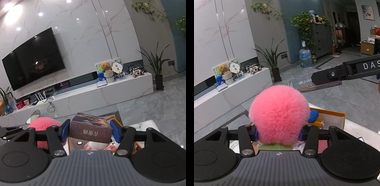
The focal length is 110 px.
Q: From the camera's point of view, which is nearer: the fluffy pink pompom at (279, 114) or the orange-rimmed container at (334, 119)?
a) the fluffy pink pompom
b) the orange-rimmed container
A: a
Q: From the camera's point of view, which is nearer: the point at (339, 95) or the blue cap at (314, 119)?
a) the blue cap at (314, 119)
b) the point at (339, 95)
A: a
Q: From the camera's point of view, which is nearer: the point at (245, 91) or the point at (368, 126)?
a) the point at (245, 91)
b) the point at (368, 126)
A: b
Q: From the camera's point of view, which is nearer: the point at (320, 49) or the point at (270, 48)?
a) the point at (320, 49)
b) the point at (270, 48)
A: b
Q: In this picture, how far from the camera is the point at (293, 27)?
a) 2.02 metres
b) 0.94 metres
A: a
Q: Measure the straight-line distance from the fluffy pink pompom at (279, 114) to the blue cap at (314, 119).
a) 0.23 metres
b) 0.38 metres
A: a
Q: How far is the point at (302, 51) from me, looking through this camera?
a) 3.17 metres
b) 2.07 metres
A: b
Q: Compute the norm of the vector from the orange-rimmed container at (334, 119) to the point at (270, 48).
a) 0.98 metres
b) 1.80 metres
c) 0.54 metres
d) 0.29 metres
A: b
